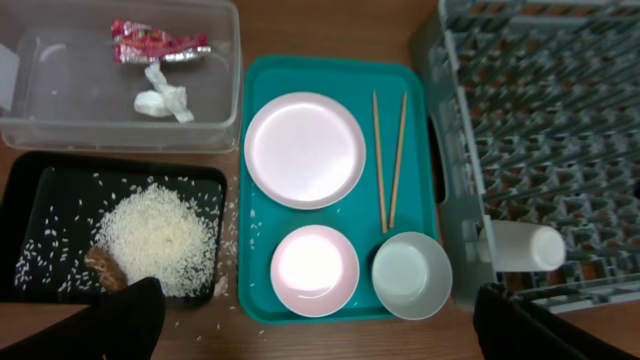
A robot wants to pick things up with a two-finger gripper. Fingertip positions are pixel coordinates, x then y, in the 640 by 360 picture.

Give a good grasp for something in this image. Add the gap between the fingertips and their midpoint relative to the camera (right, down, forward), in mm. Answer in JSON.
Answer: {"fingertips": [[88, 275], [125, 258]], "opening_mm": 49, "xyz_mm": [-286, 114, 429]}

